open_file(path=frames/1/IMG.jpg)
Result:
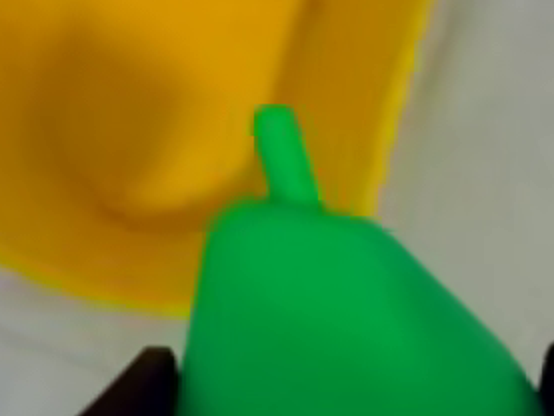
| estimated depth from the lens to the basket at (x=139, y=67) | 38.7 centimeters |
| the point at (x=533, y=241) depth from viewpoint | 40.9 centimeters |
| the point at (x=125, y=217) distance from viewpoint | 38.2 centimeters |
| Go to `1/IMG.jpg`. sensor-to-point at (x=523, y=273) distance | 40.9 centimeters |
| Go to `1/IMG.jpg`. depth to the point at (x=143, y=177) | 39.0 centimeters |
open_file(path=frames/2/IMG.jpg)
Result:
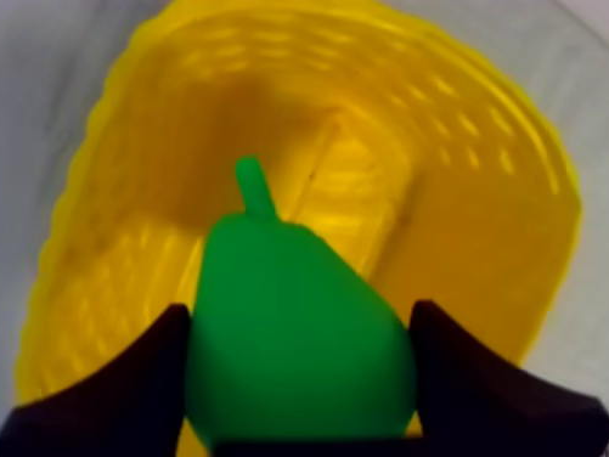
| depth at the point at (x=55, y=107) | 23.3 centimeters |
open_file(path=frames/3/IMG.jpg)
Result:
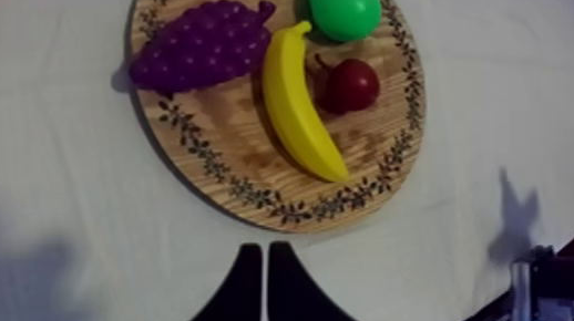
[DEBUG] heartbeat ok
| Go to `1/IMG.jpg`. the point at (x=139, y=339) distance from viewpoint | 39.5 centimeters |
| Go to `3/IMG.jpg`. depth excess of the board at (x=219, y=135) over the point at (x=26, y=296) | 10.0 centimeters |
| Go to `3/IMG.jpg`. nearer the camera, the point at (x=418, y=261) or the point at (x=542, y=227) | The point at (x=418, y=261) |
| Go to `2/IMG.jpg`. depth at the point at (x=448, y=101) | 19.3 centimeters |
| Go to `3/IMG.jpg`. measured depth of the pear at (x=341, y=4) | 39.9 centimeters |
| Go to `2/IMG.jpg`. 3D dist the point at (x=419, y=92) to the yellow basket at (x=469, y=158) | 4.0 centimeters |
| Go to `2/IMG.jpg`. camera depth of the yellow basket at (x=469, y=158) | 21.3 centimeters |
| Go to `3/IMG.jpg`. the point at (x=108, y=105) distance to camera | 32.9 centimeters |
